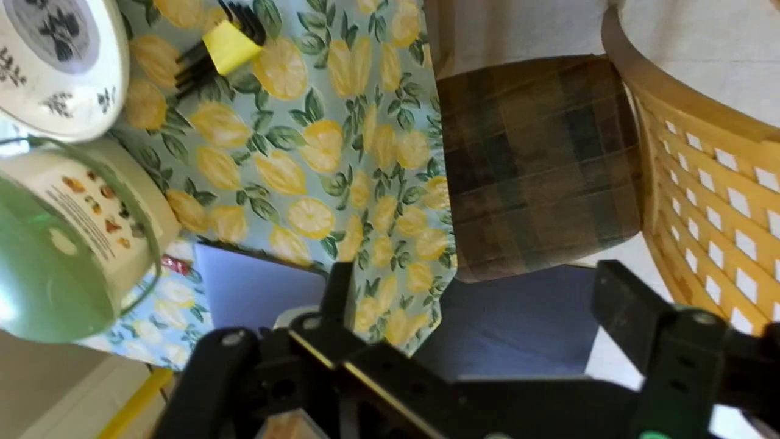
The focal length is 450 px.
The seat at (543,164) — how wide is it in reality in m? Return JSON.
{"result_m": 0.349}
